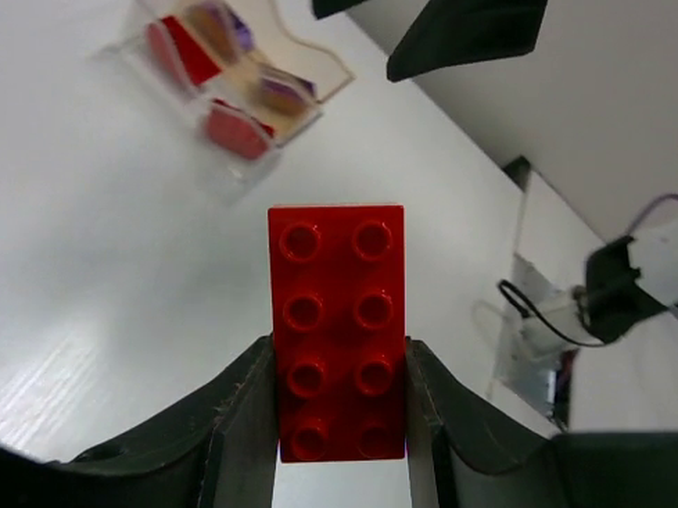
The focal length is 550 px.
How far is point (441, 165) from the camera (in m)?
0.704
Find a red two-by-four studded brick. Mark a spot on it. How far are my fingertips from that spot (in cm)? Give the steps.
Where the fingertips would meet: at (342, 351), depth ≈ 14.9 cm
Red two-by-four studded brick: at (336, 256), depth ≈ 12.7 cm
Forward = object depth - fingertip depth = 12.7 - 14.9 = -2.2 cm
Right of the fingertips ≈ 0.0 cm
Down from the fingertips ≈ -2.5 cm
Distance = √(forward² + right² + down²) = √((-2.2)² + 0.0² + (-2.5)²) = 3.3 cm
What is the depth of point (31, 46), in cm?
41.0
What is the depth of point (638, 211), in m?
0.844
